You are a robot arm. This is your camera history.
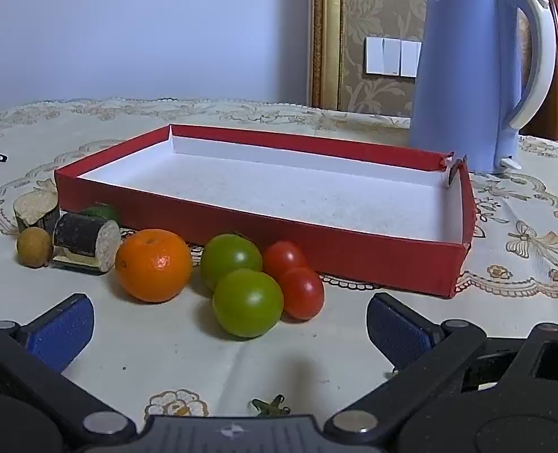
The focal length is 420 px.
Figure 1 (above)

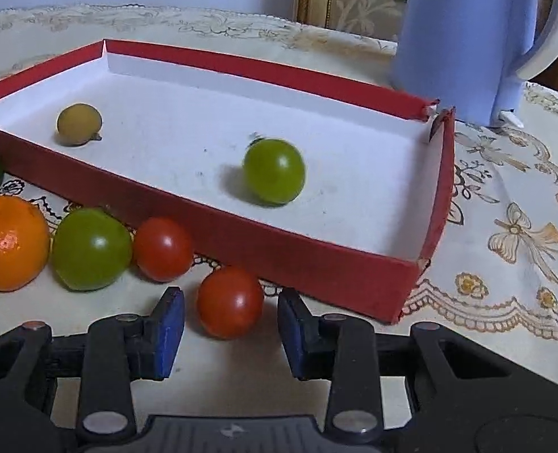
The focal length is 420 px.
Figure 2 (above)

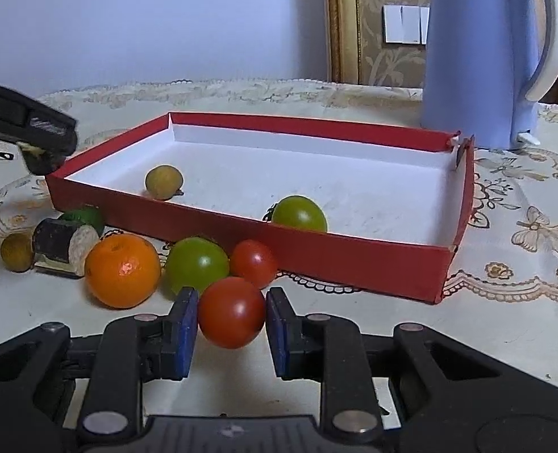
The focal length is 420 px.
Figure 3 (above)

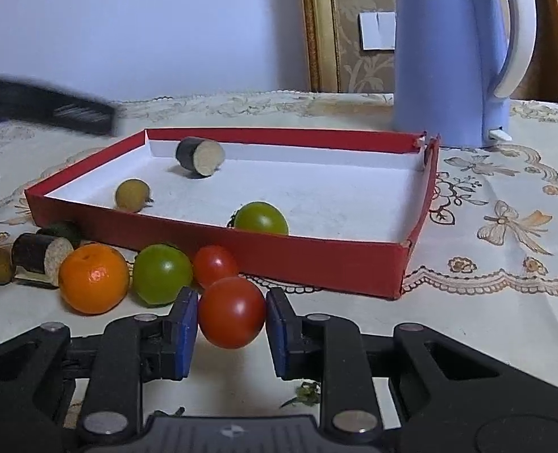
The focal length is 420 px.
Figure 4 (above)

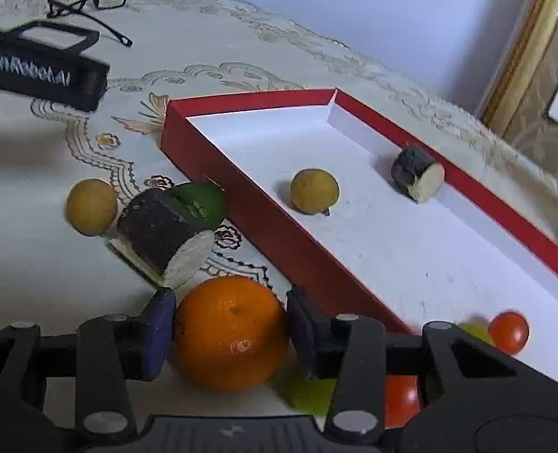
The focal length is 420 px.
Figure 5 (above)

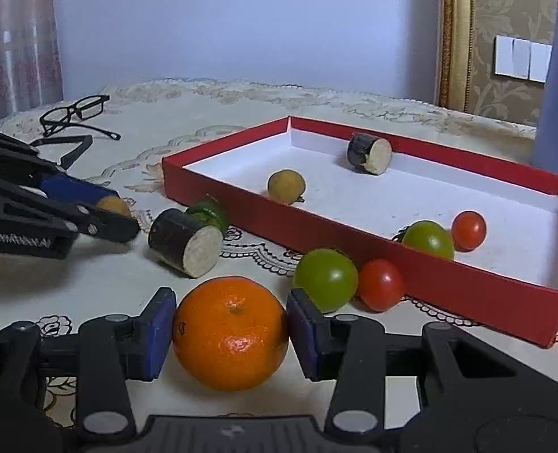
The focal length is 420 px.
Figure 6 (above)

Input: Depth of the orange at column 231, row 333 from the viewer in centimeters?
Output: About 12.2cm
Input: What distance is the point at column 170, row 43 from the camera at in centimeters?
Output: About 113.8cm
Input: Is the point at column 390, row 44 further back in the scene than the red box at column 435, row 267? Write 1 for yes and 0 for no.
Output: 1
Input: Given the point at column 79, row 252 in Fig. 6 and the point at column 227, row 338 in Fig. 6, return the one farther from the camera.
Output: The point at column 79, row 252 in Fig. 6
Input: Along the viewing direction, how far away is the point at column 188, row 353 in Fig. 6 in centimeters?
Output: About 12.3cm
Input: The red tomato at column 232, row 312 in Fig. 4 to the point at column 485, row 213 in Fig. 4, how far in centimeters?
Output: About 24.6cm
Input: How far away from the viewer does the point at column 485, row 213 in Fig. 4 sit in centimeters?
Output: About 30.1cm
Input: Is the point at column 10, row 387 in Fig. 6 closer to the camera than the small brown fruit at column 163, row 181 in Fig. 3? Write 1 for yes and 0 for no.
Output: 1
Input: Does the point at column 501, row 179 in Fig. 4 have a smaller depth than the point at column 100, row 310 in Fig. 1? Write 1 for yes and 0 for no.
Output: 0
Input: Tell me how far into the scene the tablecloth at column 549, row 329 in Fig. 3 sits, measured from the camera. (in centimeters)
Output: About 19.1cm
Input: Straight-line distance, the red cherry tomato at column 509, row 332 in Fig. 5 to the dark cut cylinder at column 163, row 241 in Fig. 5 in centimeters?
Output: About 18.9cm
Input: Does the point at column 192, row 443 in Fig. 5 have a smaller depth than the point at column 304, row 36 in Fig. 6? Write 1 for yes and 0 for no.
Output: 1
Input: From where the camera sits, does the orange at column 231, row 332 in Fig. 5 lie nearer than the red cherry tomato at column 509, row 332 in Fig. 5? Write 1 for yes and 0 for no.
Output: 1
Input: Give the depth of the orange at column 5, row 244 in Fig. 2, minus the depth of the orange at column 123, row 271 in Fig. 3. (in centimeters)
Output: -6.5cm
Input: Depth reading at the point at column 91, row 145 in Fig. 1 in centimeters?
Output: About 51.6cm
